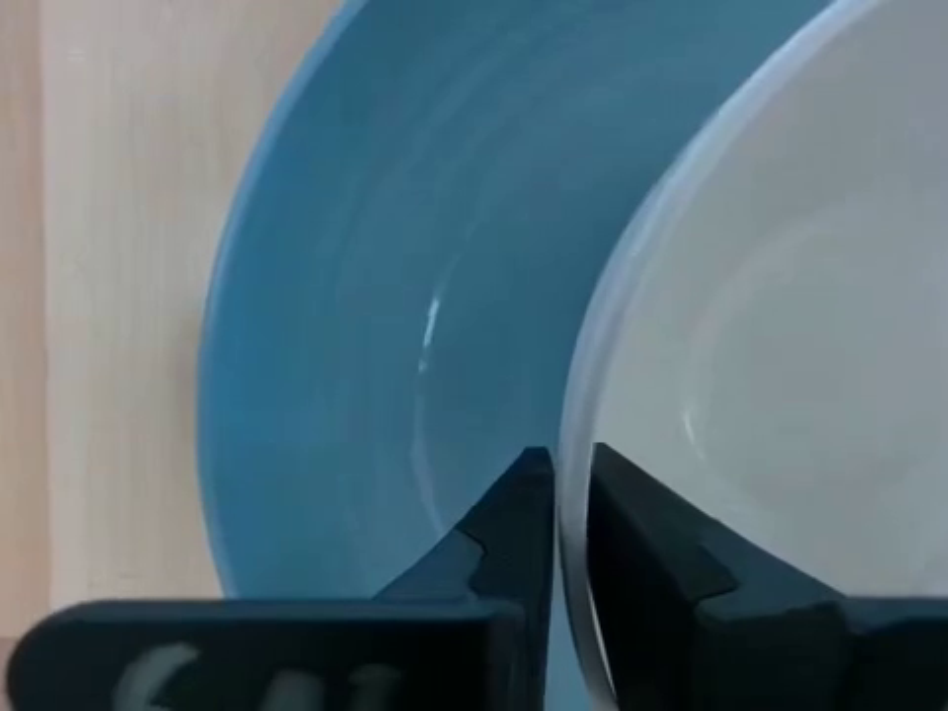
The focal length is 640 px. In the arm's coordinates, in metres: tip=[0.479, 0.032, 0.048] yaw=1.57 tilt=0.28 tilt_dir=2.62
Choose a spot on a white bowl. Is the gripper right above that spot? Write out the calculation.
White bowl: pixel (850, 366)
Where the gripper would land: (523, 427)
Gap right in the image: about 0.060 m
Gap up in the image: about 0.016 m
Image right, in the arm's axes = (cos(yaw), sin(yaw)) = (cos(1.57), sin(1.57)) = (0.001, 1.000)
Image up, in the arm's axes = (-sin(yaw), cos(yaw)) = (-1.000, 0.001)
Move = gap right * image right + gap up * image up = 0.060 * (0.001, 1.000) + 0.016 * (-1.000, 0.001) = (-0.016, 0.060) m
Target = tip + move = (0.479, 0.032) + (-0.016, 0.060) = (0.463, 0.092) m
Length of the move = sqrt((-0.016)^2 + 0.060^2) = 0.062 m
Lined up (within 0.02 m)? 0.062 >= 0.02, so no
